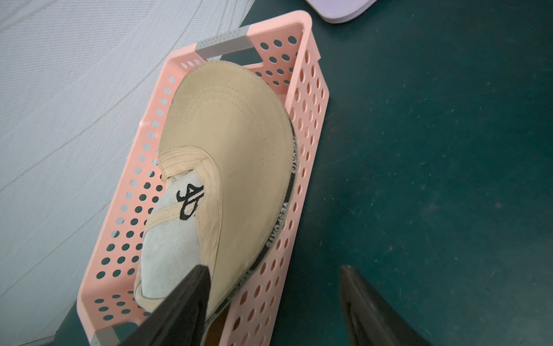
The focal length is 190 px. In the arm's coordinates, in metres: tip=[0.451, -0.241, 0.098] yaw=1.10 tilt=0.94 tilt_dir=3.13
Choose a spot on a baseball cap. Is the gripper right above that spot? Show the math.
Baseball cap: pixel (233, 143)
Going straight down, the gripper lands at: (327, 262)
Error right in the image ≈ -0.038 m
Error up in the image ≈ 0.081 m
Image right, in the arm's axes = (cos(yaw), sin(yaw)) = (cos(1.10), sin(1.10)) = (0.454, 0.891)
Image up, in the arm's axes = (-sin(yaw), cos(yaw)) = (-0.891, 0.454)
Move = error right × image right + error up × image up = -0.038 × (0.454, 0.891) + 0.081 × (-0.891, 0.454) = (-0.089, 0.003) m
New position = tip + move = (0.451, -0.241) + (-0.089, 0.003) = (0.362, -0.238) m
Distance to move = √((-0.089)² + 0.003²) = 0.089 m
Lined up (within 0.02 m)? 0.089 ≥ 0.02, so no
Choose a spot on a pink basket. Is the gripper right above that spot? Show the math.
Pink basket: pixel (311, 99)
Going straight down, the gripper lands at: (327, 262)
Error right in the image ≈ 0.013 m, ignoring height (the point only appears left of the landing spot because of the viewpoint)
Error up in the image ≈ 0.121 m
Image right, in the arm's axes = (cos(yaw), sin(yaw)) = (cos(1.10), sin(1.10)) = (0.454, 0.891)
Image up, in the arm's axes = (-sin(yaw), cos(yaw)) = (-0.891, 0.454)
Move = error right × image right + error up × image up = 0.013 × (0.454, 0.891) + 0.121 × (-0.891, 0.454) = (-0.102, 0.067) m
New position = tip + move = (0.451, -0.241) + (-0.102, 0.067) = (0.349, -0.174) m
Distance to move = √((-0.102)² + 0.067²) = 0.122 m
Lined up (within 0.02 m)? 0.122 ≥ 0.02, so no
